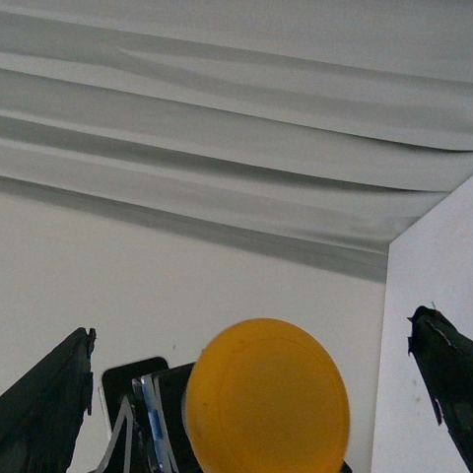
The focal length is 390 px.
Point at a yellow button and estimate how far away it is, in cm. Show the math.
Pixel: (267, 409)
Opposite edges: (186, 396), (346, 396)
Span in the image = 346 - 186 = 160 px
Physical span: about 3.3 cm
Depth = focal length * physical span / span in the image = 390 * 3.3 / 160 = 8.0 cm
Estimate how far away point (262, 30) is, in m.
0.395
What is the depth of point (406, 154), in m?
0.561
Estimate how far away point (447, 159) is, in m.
0.563
